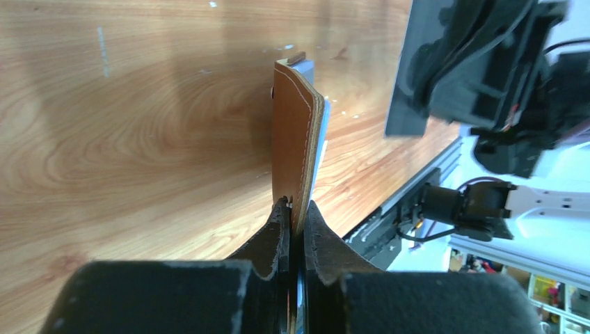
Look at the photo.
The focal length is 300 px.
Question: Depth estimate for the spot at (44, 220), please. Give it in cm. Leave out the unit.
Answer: 13.5

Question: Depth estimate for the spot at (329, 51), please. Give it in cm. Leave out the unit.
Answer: 27.3

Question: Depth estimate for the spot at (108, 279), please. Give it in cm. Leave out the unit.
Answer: 3.3

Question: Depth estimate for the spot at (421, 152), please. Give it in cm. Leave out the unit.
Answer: 52.5

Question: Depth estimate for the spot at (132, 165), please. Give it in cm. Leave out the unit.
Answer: 16.0

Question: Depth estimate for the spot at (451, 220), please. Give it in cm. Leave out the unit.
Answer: 50.0

